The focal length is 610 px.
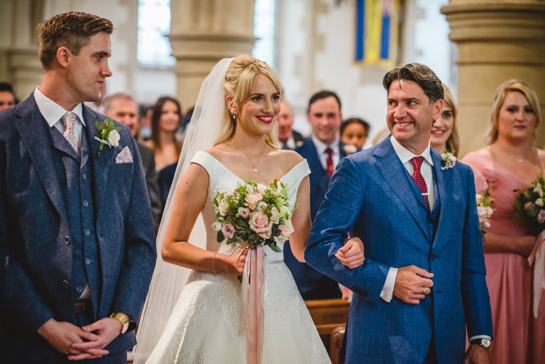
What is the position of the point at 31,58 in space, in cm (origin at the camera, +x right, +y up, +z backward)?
(-462, 236, -1174)

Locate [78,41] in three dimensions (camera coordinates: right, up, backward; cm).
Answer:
(-77, 56, -244)

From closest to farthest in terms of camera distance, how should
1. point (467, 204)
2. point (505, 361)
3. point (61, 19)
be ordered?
point (61, 19), point (467, 204), point (505, 361)

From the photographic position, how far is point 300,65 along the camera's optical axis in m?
15.6

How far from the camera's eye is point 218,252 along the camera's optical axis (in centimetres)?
298

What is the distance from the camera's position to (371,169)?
2.78 m

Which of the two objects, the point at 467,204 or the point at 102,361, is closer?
the point at 102,361

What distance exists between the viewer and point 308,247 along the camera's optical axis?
2.79 metres

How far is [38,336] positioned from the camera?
2.36 meters

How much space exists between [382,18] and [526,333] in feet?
40.2

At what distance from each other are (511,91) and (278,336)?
104 inches

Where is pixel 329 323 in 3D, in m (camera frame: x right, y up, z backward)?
(0.38, -0.94, -4.09)

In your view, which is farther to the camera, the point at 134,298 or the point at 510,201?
the point at 510,201

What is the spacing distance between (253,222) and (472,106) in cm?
375

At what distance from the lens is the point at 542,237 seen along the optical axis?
4.06 metres

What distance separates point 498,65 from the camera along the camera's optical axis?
18.3 ft

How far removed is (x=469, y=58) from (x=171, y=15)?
418 cm

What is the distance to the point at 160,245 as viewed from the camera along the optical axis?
3375mm

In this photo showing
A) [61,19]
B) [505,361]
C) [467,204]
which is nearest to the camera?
[61,19]

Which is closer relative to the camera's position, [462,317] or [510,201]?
[462,317]

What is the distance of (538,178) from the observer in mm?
4199

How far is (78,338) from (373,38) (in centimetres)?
1399

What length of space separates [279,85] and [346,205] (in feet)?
2.45
